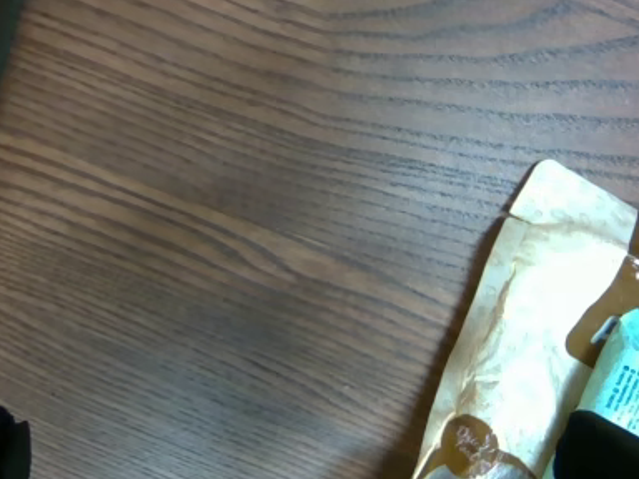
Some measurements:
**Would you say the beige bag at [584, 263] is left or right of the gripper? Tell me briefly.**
Right, I think.

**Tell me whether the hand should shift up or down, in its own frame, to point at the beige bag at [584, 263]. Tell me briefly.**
It's down in the gripper's frame.

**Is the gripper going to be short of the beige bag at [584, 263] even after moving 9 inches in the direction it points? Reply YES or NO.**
NO

